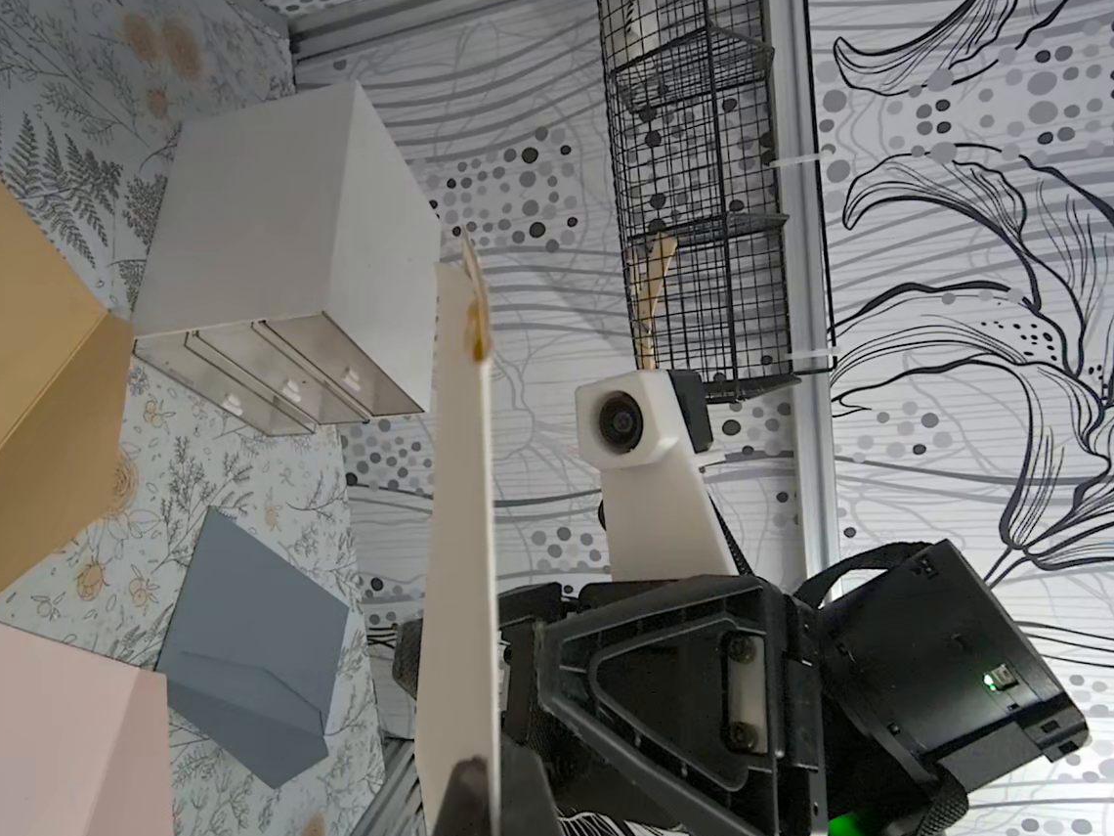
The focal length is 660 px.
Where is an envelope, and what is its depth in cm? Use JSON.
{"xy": [255, 631], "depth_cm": 51.8}
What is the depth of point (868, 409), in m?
0.58
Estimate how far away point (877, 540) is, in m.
0.59
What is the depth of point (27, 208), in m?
0.36
